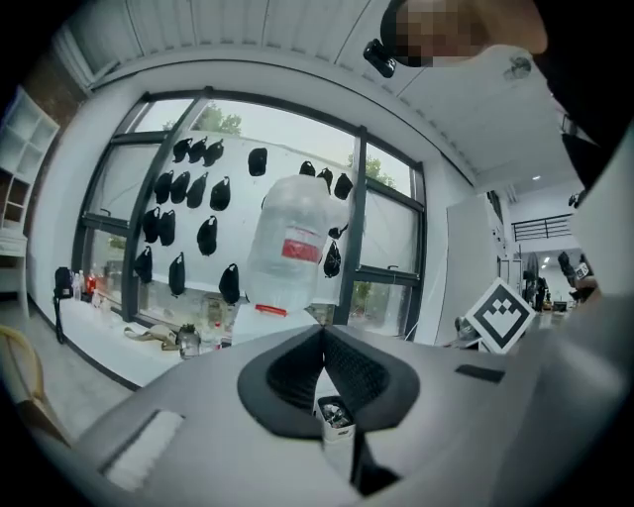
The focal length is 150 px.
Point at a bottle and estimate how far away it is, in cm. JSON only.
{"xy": [291, 233], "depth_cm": 46.2}
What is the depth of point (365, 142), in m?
1.277
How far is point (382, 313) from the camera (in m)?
1.397
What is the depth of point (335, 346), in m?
0.094
